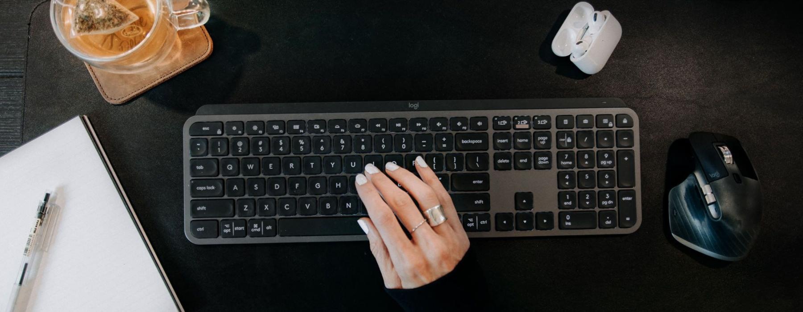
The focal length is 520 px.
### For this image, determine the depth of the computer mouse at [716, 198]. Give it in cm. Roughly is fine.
47 cm

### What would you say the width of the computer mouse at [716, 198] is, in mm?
84 mm

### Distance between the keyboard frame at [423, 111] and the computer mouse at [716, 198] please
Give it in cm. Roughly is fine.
28 cm

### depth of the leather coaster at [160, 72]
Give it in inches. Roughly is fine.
20 in

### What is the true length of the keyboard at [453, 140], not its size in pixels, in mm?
428 mm

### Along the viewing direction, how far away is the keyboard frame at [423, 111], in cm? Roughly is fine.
49 cm

